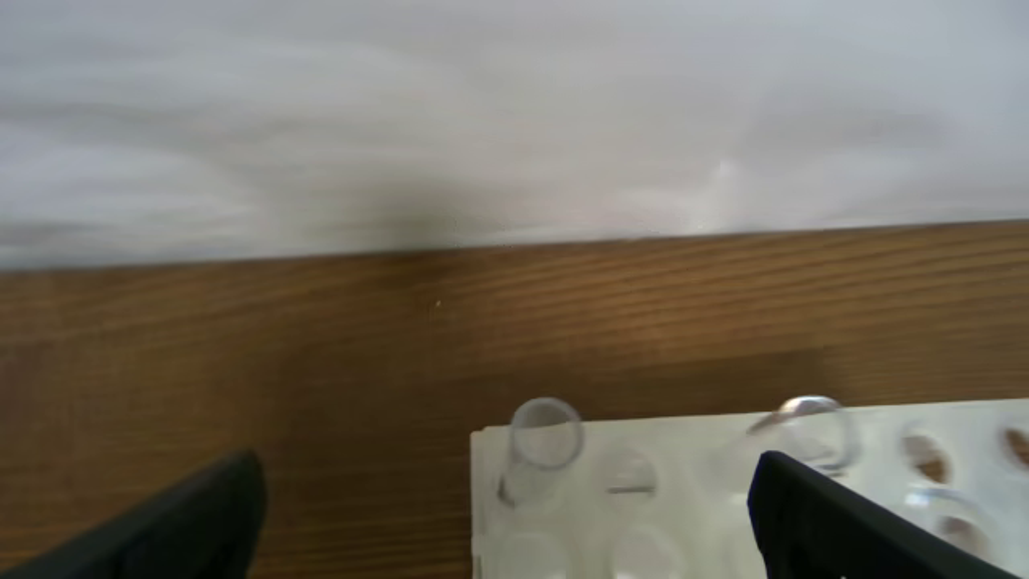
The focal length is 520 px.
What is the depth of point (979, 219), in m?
0.318
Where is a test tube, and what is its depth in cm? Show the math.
Location: (544, 433)
Endpoints: (509, 447), (574, 459)
Size in the image = sqrt((574 - 509)**2 + (459 - 447)**2) = 66 px
Real size ~ 1.9 cm
Distance = focal length * real size / size in the image = 520 * 1.9 / 66 = 15.0 cm
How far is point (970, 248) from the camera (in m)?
0.309
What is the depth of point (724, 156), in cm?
26.5
